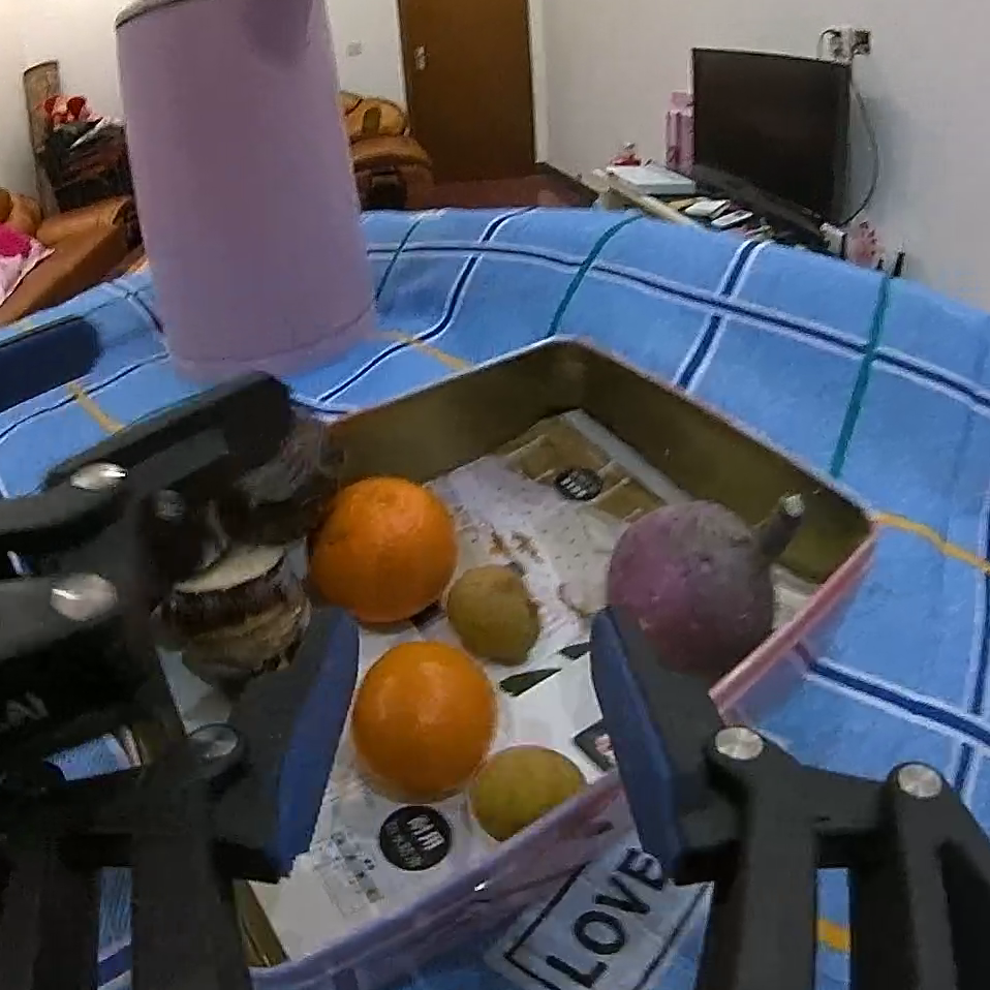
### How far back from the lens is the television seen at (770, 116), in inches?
approximately 58.1 in

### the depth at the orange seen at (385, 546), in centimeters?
approximately 18.4 cm

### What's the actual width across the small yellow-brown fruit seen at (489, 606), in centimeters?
approximately 2.4 cm

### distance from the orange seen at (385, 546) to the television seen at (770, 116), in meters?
approximately 1.857 m

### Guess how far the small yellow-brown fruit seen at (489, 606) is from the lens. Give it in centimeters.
approximately 17.9 cm

